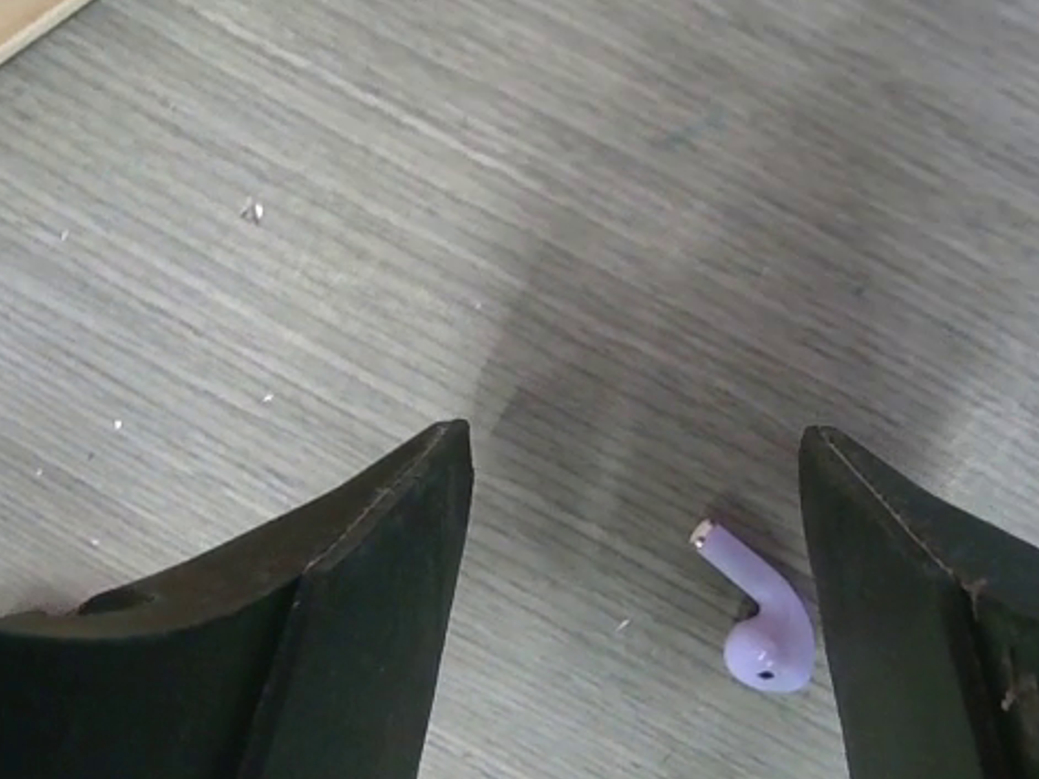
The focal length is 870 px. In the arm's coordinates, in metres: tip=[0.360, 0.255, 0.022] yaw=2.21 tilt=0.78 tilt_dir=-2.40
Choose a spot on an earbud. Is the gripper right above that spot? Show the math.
Earbud: pixel (773, 643)
Where the gripper would land: (638, 433)
Error right in the image ≈ 0.025 m
Error up in the image ≈ -0.036 m
Image right, in the arm's axes = (cos(yaw), sin(yaw)) = (cos(2.21), sin(2.21)) = (-0.597, 0.803)
Image up, in the arm's axes = (-sin(yaw), cos(yaw)) = (-0.803, -0.597)
Move = error right × image right + error up × image up = 0.025 × (-0.597, 0.803) + (-0.036) × (-0.803, -0.597) = (0.014, 0.042) m
Goal = tip + move = (0.360, 0.255) + (0.014, 0.042) = (0.374, 0.297) m
Length of the move = √(0.014² + 0.042²) = 0.044 m
Lined up (within 0.02 m)? 0.044 ≥ 0.02, so no
